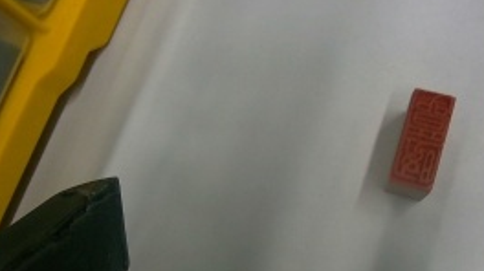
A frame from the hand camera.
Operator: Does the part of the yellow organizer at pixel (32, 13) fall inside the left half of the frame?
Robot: yes
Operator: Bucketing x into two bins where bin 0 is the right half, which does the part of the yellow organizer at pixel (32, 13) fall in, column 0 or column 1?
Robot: column 1
